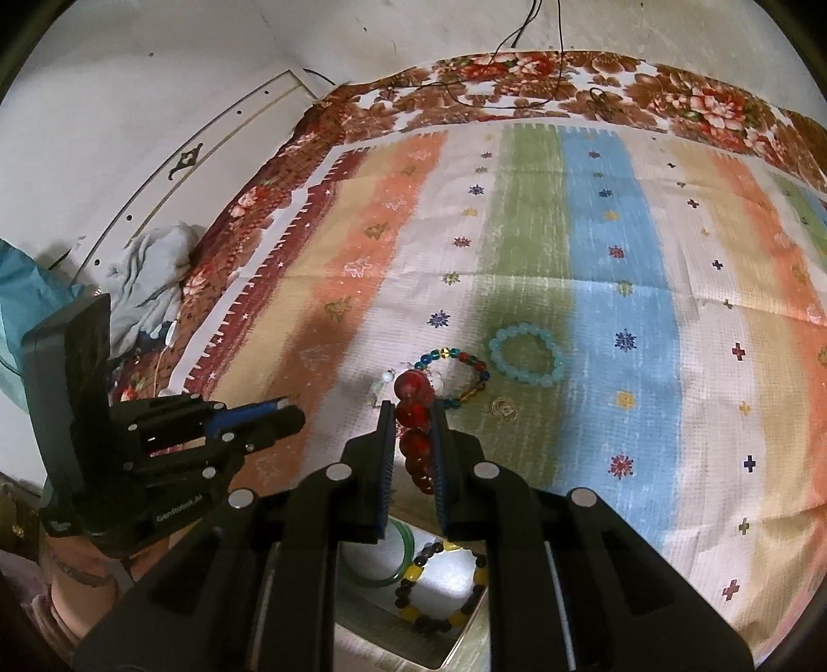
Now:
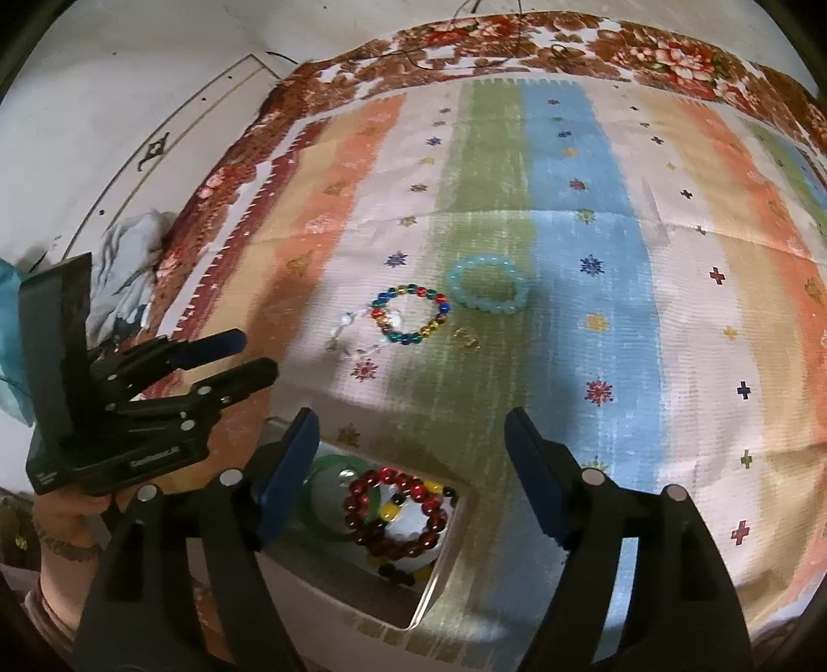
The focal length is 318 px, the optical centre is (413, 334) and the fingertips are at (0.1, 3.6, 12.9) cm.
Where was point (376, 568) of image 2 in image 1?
[408, 616]
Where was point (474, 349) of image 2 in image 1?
[511, 420]
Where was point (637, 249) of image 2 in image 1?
[668, 325]
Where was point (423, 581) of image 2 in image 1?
[457, 628]
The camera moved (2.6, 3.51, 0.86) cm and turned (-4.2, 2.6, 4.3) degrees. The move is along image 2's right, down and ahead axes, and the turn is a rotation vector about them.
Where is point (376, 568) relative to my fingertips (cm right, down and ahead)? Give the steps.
Same point in image 1: (408, 616)
Lens distortion: too large to triangulate
Depth: about 18.7 cm
Right of the camera: about -2.7 cm
Down from the camera: about 17.3 cm
From the fingertips = (right, down, depth) - fingertips = (-2.7, 17.3, 18.7) - (0.1, 3.6, 12.9) = (-2.8, 13.7, 5.8) cm
Would closing now pinch that exact spot? no
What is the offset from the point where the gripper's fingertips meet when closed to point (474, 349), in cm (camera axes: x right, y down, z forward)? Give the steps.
Same point in image 1: (511, 420)
Lens distortion: too large to triangulate
Depth: about 25.1 cm
Right of the camera = (x - centre x) * depth / focal length = (474 - 413) * 25.1 / 318 = 4.8 cm
Down from the camera = (y - centre y) * depth / focal length = (349 - 334) * 25.1 / 318 = 1.2 cm
From the fingertips = (right, down, depth) - fingertips = (4.8, 1.2, 25.1) - (0.1, 3.6, 12.9) = (4.7, -2.4, 12.2) cm
Would closing now pinch that exact spot? no
